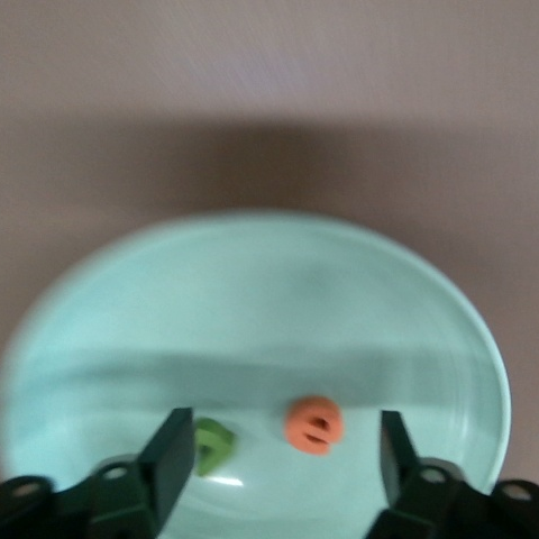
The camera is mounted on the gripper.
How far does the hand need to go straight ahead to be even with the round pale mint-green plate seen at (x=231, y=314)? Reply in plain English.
Approximately 1.7 centimetres.
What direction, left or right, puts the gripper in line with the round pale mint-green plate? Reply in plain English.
Left!
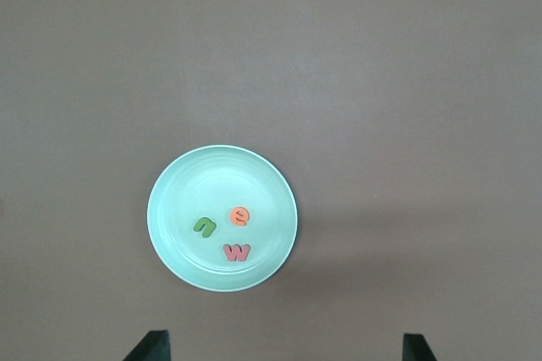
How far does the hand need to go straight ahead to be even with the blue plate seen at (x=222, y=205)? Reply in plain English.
Approximately 38.1 centimetres.
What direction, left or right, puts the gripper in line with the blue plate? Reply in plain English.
Left!
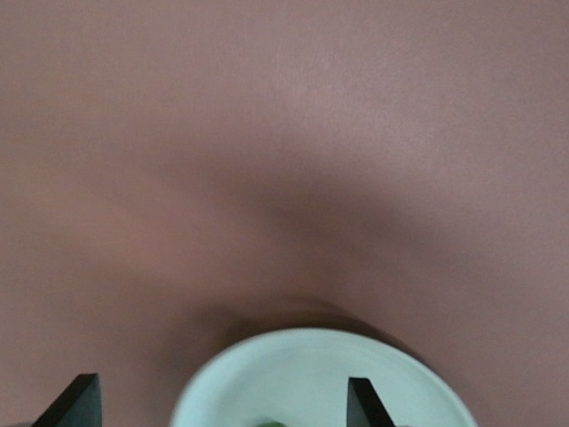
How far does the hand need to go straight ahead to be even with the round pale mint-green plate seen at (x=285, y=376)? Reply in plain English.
Approximately 10.7 centimetres.
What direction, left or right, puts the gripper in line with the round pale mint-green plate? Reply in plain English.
Right!
